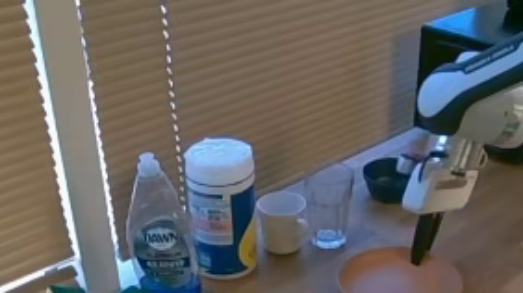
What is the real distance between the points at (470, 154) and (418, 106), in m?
0.15
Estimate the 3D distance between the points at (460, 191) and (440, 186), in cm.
8.8
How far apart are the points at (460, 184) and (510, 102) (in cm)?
21.8
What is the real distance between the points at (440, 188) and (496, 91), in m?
0.23
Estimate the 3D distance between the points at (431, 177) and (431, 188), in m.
0.02
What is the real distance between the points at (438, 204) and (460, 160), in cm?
7.8
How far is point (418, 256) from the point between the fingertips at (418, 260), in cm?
1.3
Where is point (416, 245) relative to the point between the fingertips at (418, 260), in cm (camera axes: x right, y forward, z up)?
-0.6, -1.5, 2.5
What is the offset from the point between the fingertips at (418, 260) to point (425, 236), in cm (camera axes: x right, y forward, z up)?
0.7, -3.0, 4.0
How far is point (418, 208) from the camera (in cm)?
112.1
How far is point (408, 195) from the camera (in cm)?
112.6
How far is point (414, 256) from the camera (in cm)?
122.9
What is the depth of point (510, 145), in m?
1.08
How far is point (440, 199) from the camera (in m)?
1.17
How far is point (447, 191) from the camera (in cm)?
118.6
